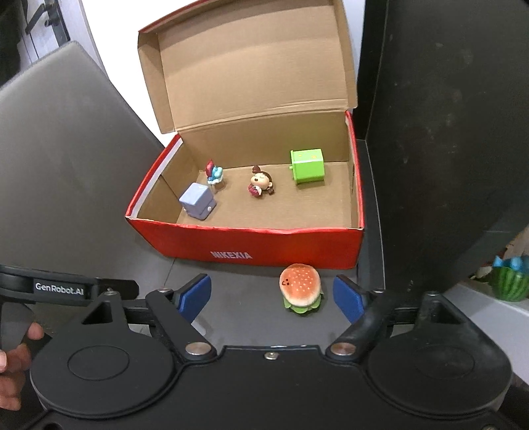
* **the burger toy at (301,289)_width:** 4.5 cm
